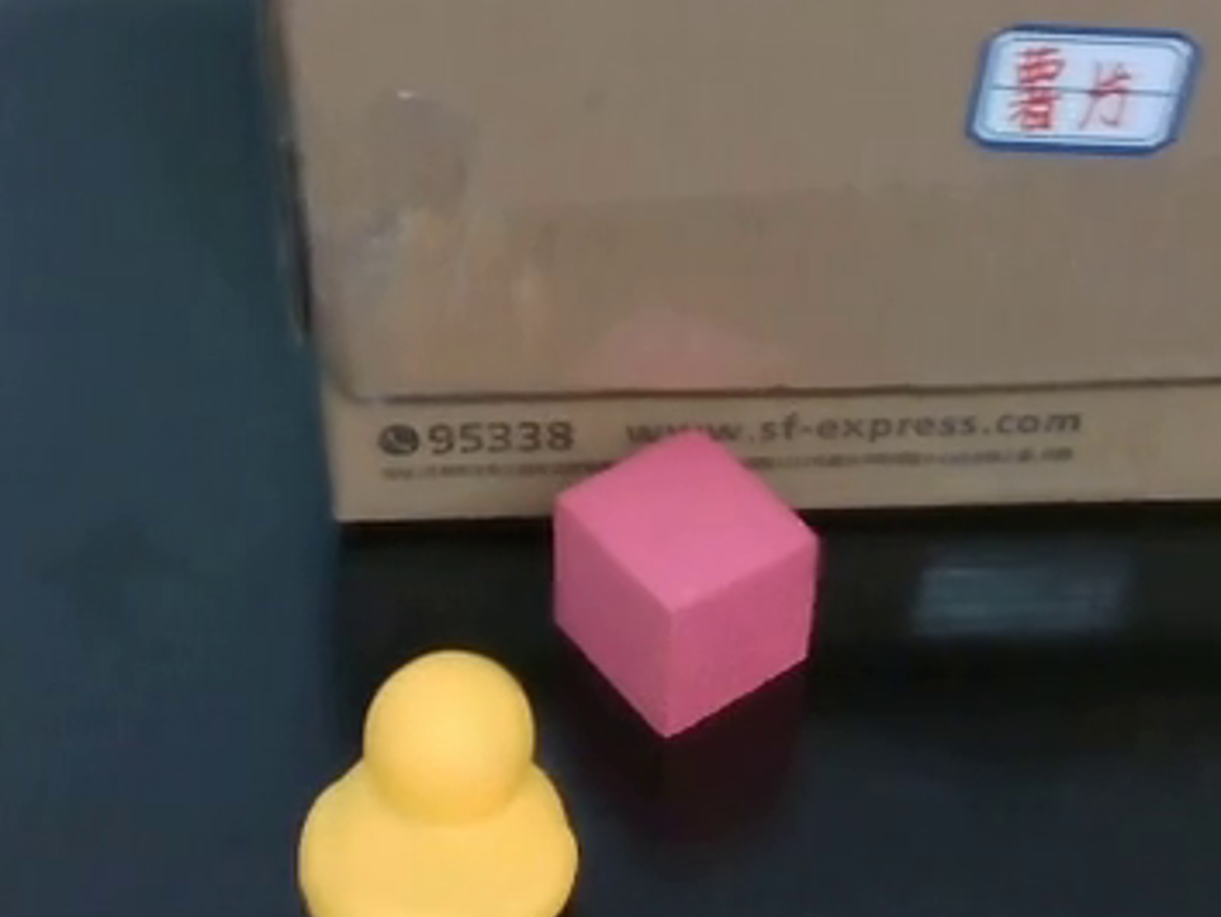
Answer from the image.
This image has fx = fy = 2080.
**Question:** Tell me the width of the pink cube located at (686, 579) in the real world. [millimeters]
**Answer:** Around 51 millimeters, I'd say.

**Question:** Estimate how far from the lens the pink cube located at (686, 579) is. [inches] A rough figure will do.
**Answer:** I'd estimate 15 inches.

